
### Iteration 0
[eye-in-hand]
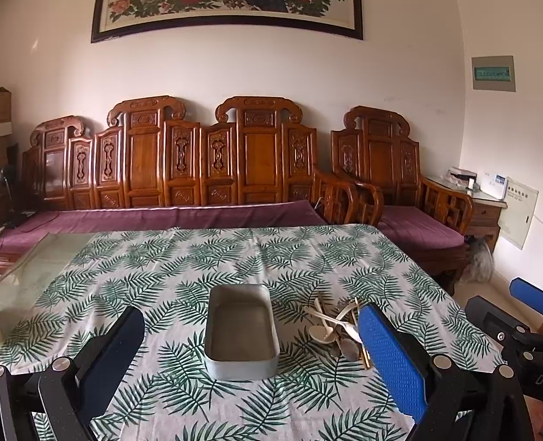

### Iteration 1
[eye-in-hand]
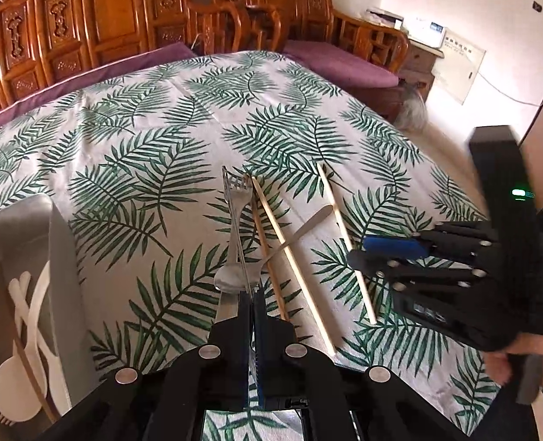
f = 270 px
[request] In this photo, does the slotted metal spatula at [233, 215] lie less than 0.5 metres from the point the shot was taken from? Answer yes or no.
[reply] Yes.
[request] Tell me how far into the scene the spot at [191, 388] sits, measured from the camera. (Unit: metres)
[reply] 0.060 metres.
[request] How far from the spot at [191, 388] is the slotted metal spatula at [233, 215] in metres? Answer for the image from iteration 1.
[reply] 0.200 metres.
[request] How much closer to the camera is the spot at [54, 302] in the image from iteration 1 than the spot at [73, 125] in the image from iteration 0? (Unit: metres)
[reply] 1.198 metres.
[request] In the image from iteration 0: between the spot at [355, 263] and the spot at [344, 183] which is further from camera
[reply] The spot at [344, 183].
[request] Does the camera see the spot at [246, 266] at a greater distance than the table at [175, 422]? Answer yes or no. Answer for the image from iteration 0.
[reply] Yes.
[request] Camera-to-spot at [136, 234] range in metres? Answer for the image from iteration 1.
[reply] 0.225 metres.
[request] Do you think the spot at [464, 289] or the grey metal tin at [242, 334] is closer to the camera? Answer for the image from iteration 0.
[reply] The grey metal tin at [242, 334].
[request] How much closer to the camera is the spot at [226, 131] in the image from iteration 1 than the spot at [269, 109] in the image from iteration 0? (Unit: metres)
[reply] 1.166 metres.
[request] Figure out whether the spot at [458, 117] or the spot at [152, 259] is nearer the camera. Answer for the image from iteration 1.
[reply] The spot at [152, 259].
